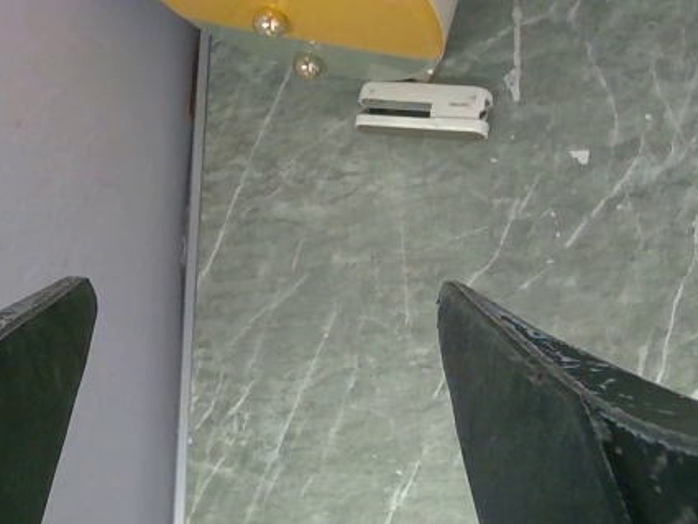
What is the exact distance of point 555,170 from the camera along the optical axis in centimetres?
50.0

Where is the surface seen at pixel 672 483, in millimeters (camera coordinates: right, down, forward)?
(34, 23, 72)

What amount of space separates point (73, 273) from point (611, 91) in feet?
1.402

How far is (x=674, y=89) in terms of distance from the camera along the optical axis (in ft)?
1.582

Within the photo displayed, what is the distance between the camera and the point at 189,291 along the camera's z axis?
0.582 meters

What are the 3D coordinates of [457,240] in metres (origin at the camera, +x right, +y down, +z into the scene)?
(0.084, -0.017, 0.516)

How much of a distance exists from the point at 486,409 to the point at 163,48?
54.6 centimetres

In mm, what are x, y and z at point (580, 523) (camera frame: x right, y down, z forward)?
(31, 35, 93)

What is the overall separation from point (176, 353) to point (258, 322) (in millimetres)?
98

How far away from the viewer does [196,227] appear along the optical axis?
587mm

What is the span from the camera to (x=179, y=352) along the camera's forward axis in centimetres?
59.9

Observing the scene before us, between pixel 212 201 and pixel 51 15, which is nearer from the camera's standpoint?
pixel 51 15

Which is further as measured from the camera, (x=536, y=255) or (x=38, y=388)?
(x=536, y=255)

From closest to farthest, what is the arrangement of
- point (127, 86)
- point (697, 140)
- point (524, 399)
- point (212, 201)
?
1. point (524, 399)
2. point (697, 140)
3. point (127, 86)
4. point (212, 201)

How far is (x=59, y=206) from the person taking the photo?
0.452 meters

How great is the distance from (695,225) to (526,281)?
0.120 m

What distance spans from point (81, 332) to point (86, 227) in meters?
0.365

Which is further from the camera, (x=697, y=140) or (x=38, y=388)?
(x=697, y=140)

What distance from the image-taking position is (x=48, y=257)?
17.37 inches

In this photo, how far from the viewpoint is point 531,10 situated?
51.7cm

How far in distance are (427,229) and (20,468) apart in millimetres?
431

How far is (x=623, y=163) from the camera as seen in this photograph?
48.7cm

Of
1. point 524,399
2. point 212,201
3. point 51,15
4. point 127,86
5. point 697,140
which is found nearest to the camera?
point 524,399
